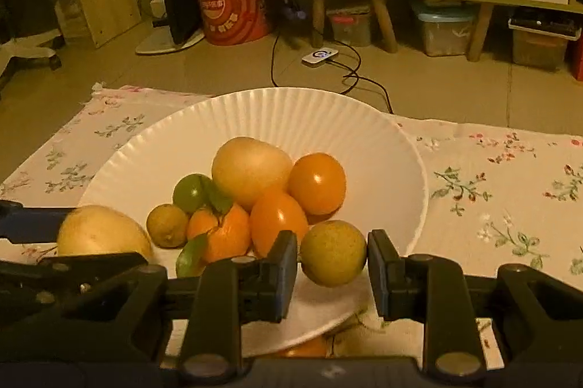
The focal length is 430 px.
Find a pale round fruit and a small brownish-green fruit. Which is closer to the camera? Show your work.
Pale round fruit: pixel (252, 172), depth ≈ 24.3 cm
Small brownish-green fruit: pixel (333, 252), depth ≈ 14.3 cm
Comparison: 14.3 < 24.3
Closer to the camera: small brownish-green fruit
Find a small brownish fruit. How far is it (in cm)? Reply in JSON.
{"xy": [167, 223], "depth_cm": 23.1}
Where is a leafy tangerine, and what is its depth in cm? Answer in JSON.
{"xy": [220, 232], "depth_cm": 22.2}
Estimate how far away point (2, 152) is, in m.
1.044
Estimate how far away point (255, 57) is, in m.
1.249
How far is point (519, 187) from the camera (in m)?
0.264
